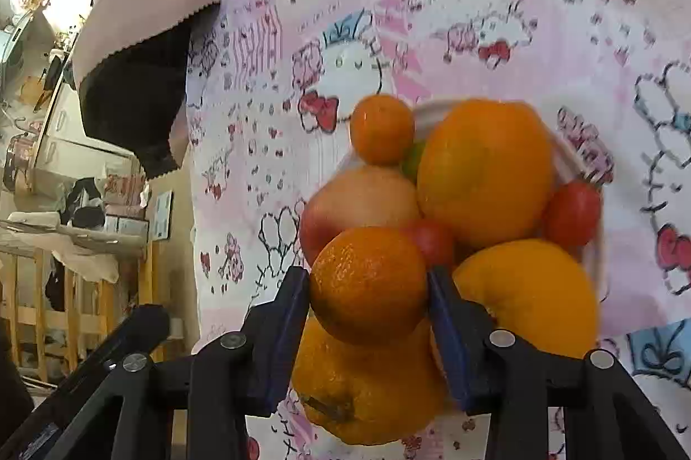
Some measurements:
Point to an apple.
359,202
What's the mandarin at 367,286's width, in cm?
4.0 cm
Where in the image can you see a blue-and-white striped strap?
Can't see any blue-and-white striped strap
